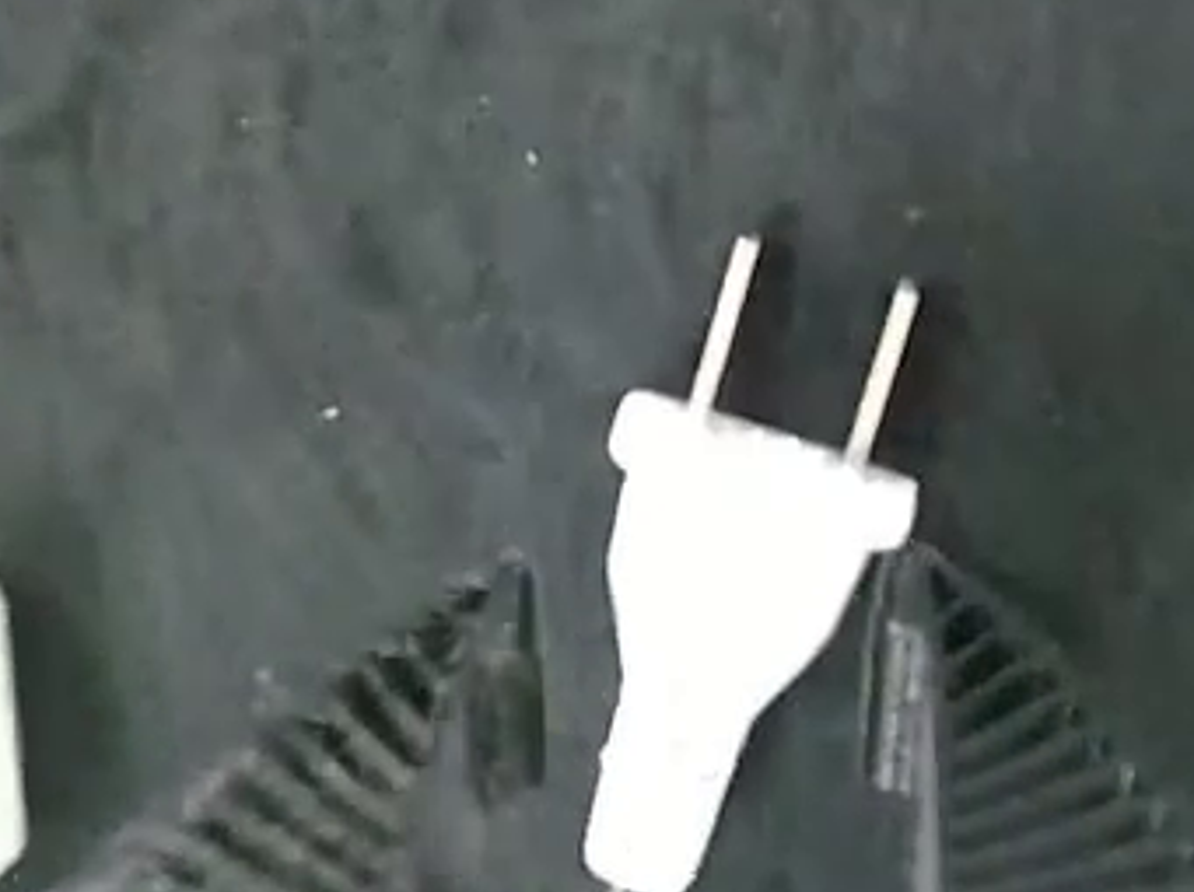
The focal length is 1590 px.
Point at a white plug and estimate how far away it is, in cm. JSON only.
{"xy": [744, 540], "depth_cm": 12.5}
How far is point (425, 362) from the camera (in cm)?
13.0
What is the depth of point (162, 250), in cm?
13.2
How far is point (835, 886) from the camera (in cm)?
13.5
